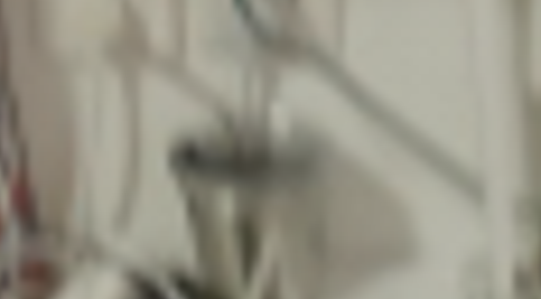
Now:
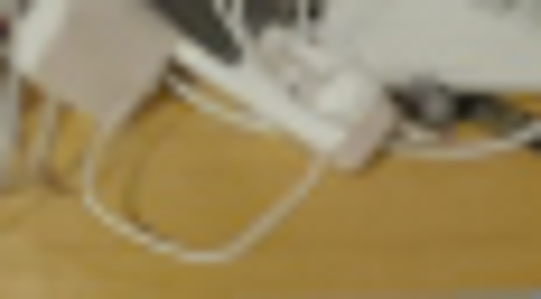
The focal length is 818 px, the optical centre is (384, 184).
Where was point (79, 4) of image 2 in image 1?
out of view
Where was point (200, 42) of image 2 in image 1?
out of view
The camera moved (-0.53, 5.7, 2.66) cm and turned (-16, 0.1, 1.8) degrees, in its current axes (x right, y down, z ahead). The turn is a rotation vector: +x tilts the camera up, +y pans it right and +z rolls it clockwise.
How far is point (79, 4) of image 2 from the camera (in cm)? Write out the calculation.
In image 1: out of view, so can't triangulate
Depth: about 35.6 cm
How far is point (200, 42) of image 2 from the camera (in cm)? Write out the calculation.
In image 1: out of view, so can't triangulate
Depth: about 40.0 cm
